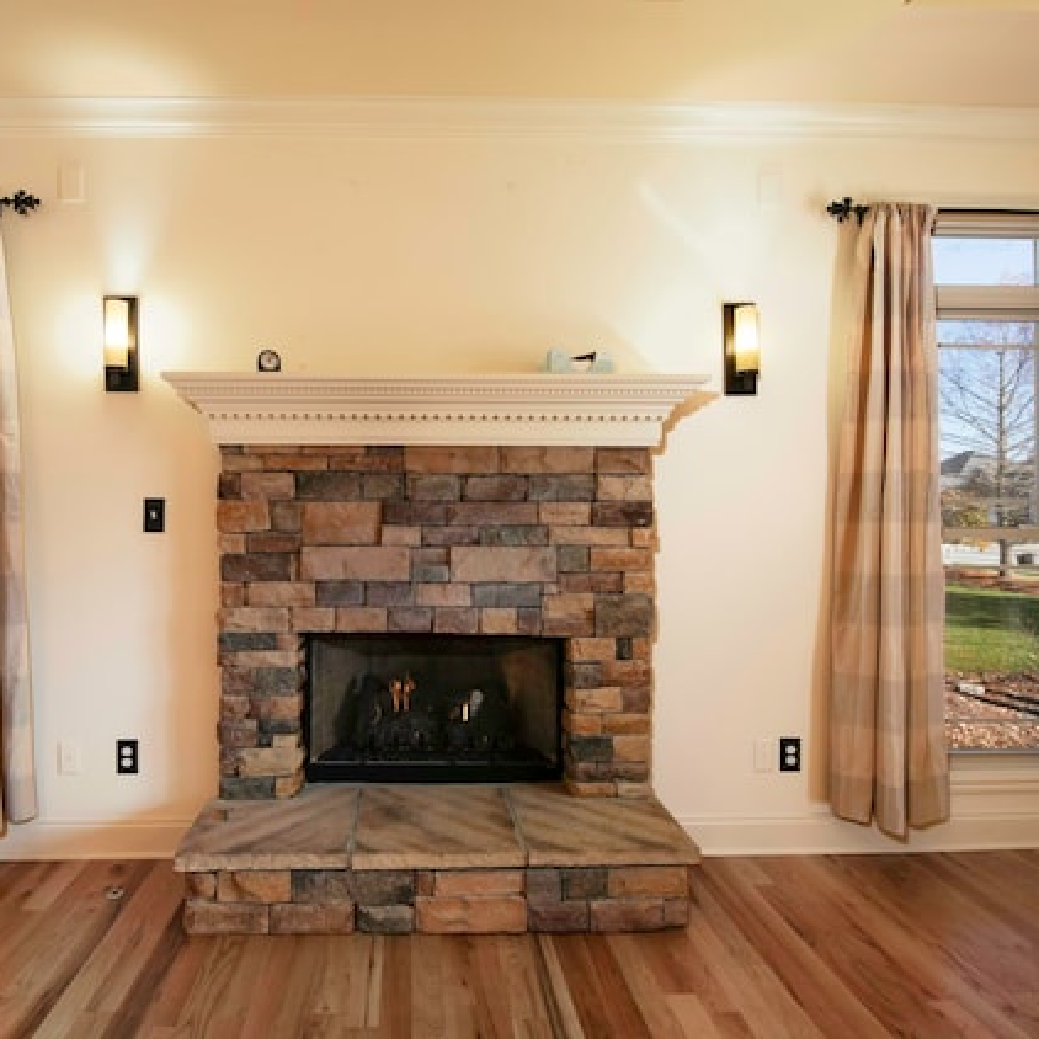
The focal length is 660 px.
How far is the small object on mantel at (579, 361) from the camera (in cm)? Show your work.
Edges: (544, 361), (612, 361)
Actual size ≈ 23.1 cm
Apparent size = 612 − 544 = 68 px
Distance = focal length × actual size ÷ apparent size = 660 × 23.1 ÷ 68 = 224.2 cm
